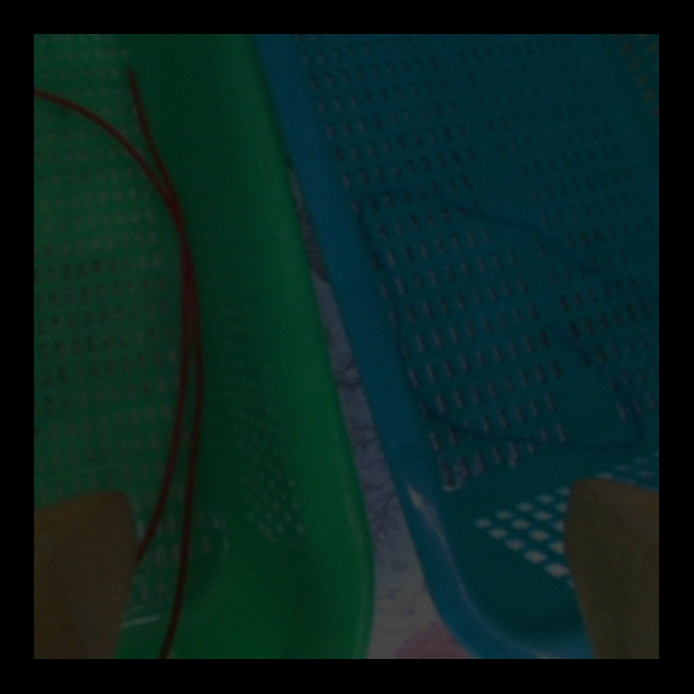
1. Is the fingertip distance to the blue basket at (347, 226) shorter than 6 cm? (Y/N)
N
